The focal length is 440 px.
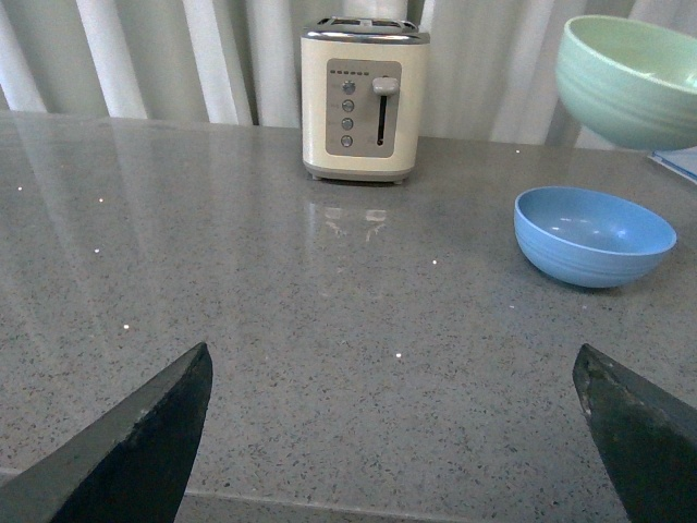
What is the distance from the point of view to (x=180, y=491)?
86mm

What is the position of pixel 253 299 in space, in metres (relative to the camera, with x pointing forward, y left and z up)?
(0.370, 0.081, -0.026)

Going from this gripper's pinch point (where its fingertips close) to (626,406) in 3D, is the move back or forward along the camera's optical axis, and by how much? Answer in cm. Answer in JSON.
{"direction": "back", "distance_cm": 1.9}

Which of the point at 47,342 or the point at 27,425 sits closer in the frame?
the point at 27,425

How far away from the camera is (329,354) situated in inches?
12.36

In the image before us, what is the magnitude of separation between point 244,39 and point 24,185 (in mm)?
431

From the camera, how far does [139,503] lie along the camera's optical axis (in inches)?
2.84

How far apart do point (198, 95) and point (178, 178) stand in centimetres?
29.7

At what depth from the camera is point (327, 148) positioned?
0.56 metres

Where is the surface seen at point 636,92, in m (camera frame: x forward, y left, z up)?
(0.285, -0.191, 0.116)

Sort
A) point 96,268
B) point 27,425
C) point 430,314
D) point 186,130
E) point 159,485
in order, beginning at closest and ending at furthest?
point 159,485
point 27,425
point 430,314
point 96,268
point 186,130

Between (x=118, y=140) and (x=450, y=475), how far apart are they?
737mm

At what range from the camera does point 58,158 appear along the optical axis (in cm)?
64.5

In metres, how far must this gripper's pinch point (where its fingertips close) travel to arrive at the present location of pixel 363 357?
0.21

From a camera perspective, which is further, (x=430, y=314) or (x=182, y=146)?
(x=182, y=146)

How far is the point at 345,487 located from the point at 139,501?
0.17m

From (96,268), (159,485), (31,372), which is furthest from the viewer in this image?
(96,268)

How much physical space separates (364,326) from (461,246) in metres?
0.17

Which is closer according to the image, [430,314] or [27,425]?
[27,425]

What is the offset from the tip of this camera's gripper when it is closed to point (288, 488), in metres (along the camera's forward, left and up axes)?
(0.121, 0.040, -0.093)

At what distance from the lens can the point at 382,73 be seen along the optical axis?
503 millimetres

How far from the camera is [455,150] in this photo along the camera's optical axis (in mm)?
753

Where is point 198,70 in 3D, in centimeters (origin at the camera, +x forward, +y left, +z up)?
(77.5, 26.8, 35.5)

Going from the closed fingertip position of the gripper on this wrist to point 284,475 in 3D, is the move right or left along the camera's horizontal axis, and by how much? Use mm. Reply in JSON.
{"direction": "left", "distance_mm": 43}

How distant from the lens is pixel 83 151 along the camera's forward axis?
26.47 inches

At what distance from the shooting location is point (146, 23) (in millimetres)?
742

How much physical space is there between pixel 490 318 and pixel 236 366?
0.20 meters
